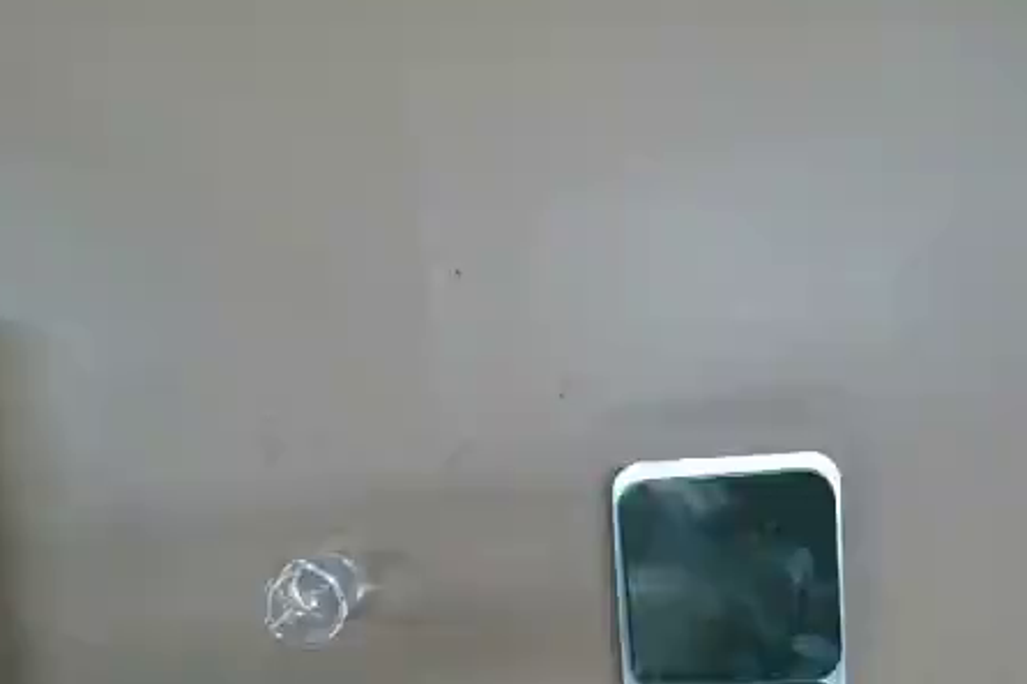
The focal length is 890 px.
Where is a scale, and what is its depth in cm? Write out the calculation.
Location: (728, 599)
Edges: (617, 613), (844, 603)
Size in pixels = √((844 - 617)² + (613 - 603)²) = 227 px
Physical size ≈ 14.8 cm
Distance from the camera = focal length · physical size / size in pixels = 890 · 14.8 / 227 = 58.0 cm
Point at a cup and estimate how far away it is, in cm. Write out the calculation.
Location: (312, 599)
Edges: (275, 636), (353, 558)
Size in pixels = √((353 - 275)² + (636 - 558)²) = 110 px
Physical size ≈ 7.4 cm
Distance from the camera = focal length · physical size / size in pixels = 890 · 7.4 / 110 = 59.9 cm
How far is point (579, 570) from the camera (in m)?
0.59
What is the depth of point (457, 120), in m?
0.55
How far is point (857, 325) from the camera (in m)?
0.58
